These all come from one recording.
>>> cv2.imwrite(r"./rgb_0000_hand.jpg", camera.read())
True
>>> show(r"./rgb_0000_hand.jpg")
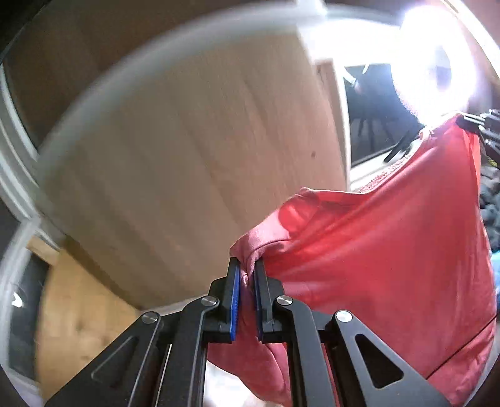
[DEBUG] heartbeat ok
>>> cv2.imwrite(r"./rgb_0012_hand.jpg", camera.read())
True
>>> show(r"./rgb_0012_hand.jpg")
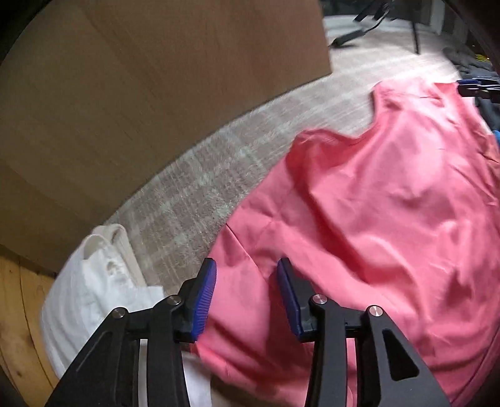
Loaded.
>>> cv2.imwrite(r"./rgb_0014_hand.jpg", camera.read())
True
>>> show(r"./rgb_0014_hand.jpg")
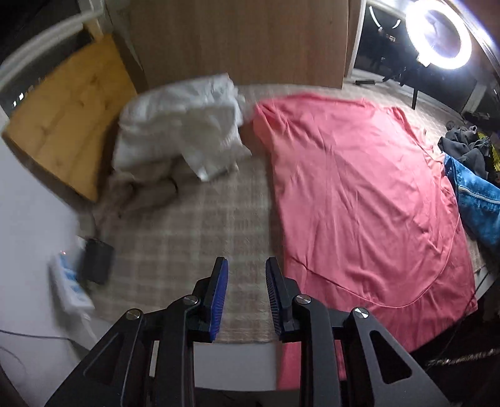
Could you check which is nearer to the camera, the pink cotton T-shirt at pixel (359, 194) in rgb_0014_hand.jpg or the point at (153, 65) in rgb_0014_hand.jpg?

The pink cotton T-shirt at pixel (359, 194) in rgb_0014_hand.jpg is closer to the camera.

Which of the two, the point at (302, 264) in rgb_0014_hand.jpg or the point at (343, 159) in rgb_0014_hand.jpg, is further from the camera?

The point at (343, 159) in rgb_0014_hand.jpg, by depth.

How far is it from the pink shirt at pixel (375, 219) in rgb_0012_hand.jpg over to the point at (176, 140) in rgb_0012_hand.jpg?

Somewhere around 19.4 centimeters.

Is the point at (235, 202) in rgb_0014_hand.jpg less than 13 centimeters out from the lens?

no

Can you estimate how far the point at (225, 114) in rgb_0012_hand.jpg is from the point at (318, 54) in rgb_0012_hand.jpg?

Looks like 12.7 centimeters.

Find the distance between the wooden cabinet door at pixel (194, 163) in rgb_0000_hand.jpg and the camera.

Depth: 27.3 centimeters.

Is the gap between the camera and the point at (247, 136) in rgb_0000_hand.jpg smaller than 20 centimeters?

no

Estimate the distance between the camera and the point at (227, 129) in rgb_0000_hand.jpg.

25.5 centimeters.

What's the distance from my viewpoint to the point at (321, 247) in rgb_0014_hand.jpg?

About 23.4 centimeters.

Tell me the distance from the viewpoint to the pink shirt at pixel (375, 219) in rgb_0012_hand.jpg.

That's 11.8 centimeters.

